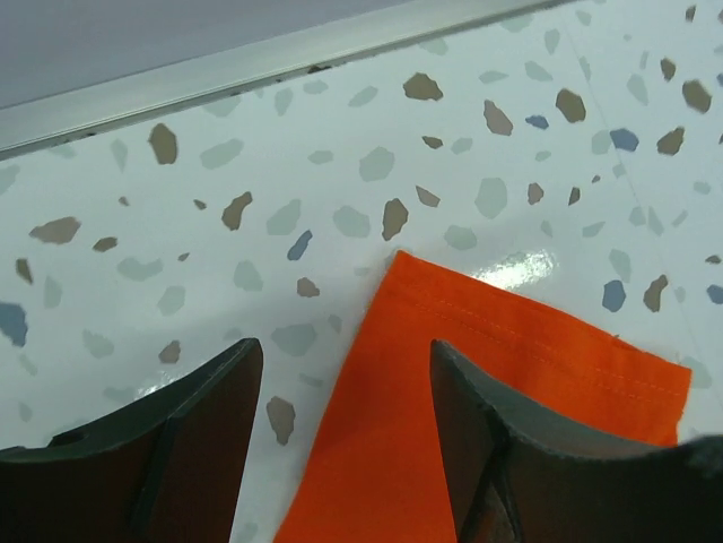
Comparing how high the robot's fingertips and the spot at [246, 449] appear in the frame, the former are higher.
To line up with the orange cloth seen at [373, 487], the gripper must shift right.
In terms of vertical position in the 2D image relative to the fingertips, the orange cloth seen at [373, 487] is further down.
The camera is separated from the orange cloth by 7.6 inches.
